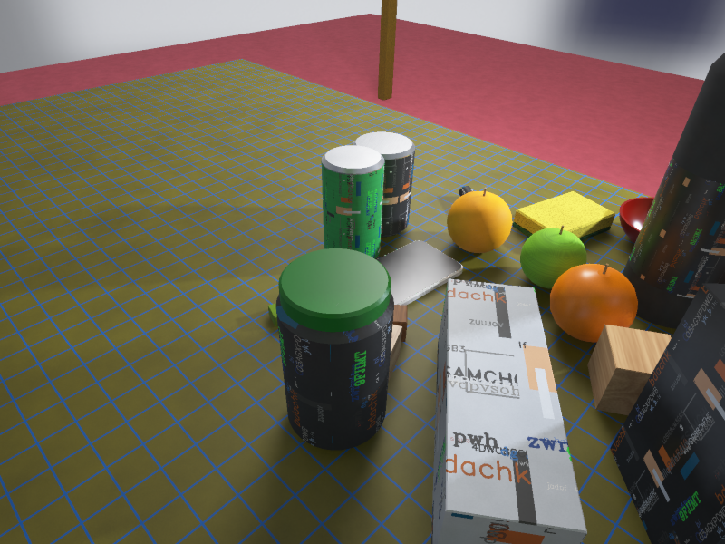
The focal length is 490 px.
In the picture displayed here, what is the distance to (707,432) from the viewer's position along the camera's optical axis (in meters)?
0.274

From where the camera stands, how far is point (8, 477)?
0.351m

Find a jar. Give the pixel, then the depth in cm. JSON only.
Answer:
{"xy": [335, 345], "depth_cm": 30.1}

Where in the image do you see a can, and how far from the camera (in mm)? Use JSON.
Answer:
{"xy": [352, 199], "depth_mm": 504}

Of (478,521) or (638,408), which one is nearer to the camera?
(478,521)

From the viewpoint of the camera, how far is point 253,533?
323 mm

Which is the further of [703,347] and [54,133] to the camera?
[54,133]

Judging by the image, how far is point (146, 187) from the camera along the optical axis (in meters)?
0.705

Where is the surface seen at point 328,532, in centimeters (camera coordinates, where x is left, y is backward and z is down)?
(2.2, -32.5, 17.2)

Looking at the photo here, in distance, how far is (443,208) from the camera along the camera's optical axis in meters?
0.674

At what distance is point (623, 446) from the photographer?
361mm

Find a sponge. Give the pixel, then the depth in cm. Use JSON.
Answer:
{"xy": [565, 213], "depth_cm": 62.0}

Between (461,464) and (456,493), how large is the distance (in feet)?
0.060

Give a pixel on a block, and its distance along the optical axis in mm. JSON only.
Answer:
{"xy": [623, 366], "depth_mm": 380}

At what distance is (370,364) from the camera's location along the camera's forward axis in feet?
1.057

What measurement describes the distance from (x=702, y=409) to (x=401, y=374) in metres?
0.223

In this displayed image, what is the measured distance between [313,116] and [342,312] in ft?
2.425

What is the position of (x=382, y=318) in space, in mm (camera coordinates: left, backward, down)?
(-13, -315, 30)

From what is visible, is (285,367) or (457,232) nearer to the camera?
(285,367)

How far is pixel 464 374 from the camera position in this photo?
1.095ft

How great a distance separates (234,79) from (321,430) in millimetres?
998
